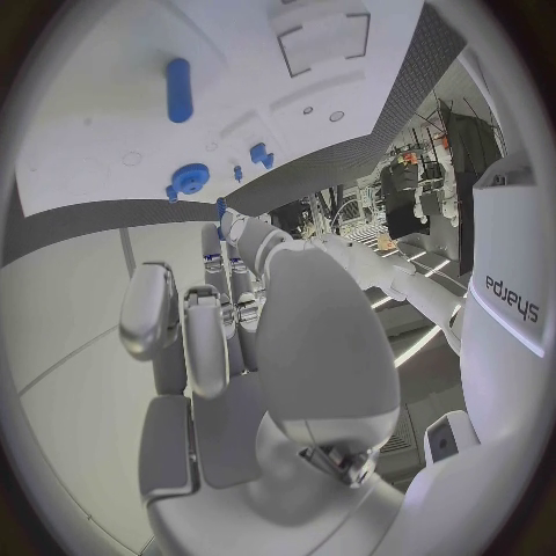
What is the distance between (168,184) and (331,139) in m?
0.29

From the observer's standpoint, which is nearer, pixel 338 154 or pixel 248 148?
pixel 248 148

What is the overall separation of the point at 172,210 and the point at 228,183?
0.15 meters

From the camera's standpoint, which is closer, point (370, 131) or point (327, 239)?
point (370, 131)

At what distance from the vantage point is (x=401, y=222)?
2.10 meters

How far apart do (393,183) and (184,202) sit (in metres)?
2.00

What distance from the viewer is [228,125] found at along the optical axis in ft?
0.48

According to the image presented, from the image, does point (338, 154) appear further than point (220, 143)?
Yes

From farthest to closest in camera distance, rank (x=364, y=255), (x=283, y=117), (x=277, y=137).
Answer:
(x=364, y=255) → (x=277, y=137) → (x=283, y=117)

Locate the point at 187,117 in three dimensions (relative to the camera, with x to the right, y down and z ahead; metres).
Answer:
(-0.054, -0.081, 0.070)

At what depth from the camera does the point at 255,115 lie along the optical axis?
0.14 m

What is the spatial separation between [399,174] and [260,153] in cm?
185.3

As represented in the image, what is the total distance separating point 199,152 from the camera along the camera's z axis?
17.1cm

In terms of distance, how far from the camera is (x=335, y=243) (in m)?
0.38

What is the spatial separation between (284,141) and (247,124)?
79 mm

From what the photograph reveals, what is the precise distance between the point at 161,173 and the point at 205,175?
0.07 m

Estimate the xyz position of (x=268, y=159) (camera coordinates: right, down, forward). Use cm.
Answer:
(-0.8, -15.8, 23.2)

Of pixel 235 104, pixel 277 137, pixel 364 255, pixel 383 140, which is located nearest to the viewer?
pixel 235 104

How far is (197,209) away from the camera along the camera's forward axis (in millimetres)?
382

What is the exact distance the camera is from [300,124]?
0.18m

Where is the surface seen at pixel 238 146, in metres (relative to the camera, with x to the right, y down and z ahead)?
(-0.050, -0.151, 0.191)

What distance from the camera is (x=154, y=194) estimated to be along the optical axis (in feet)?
0.69

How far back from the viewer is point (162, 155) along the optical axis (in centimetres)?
14.3
